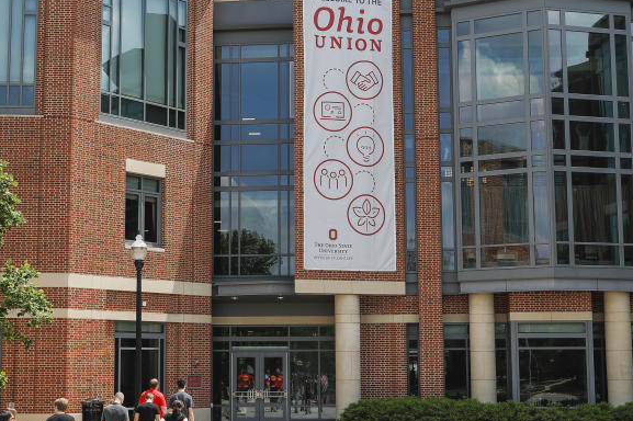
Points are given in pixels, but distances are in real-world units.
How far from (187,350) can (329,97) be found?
8.83 m

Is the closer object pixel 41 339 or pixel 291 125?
pixel 41 339

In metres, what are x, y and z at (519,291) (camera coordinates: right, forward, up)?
(5.90, 27.15, -2.34)

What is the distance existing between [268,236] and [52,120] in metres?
7.81

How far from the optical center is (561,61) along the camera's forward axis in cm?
2773

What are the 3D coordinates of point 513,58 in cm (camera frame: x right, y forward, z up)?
(597, 2819, 460)

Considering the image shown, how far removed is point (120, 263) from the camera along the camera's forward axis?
26.7 metres

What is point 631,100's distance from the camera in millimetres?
28375

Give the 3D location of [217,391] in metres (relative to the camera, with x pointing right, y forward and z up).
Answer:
(-3.10, 29.74, -5.72)

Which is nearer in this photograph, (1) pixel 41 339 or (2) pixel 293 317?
(1) pixel 41 339

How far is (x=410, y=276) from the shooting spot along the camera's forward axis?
1130 inches

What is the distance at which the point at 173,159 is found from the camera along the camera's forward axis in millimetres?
28704

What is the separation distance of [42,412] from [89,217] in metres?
5.33

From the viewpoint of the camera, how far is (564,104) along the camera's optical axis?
27.6 m

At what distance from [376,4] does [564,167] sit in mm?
7761

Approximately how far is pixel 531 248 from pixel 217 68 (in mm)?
11852

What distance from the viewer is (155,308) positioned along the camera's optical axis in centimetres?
2772

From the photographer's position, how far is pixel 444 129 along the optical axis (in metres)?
29.2

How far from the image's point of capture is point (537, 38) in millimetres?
27897

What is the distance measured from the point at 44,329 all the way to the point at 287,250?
26.8ft

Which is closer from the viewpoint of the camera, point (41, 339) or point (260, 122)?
point (41, 339)
